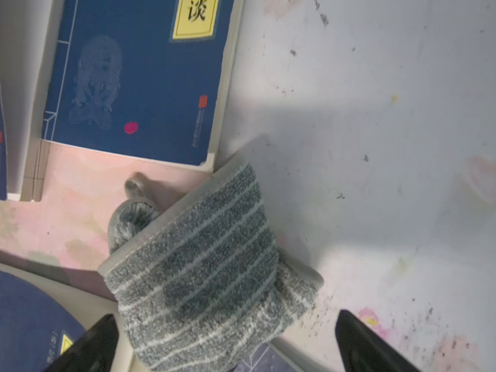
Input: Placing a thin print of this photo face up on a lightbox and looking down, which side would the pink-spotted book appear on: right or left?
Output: left
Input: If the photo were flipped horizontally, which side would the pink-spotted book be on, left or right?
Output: right
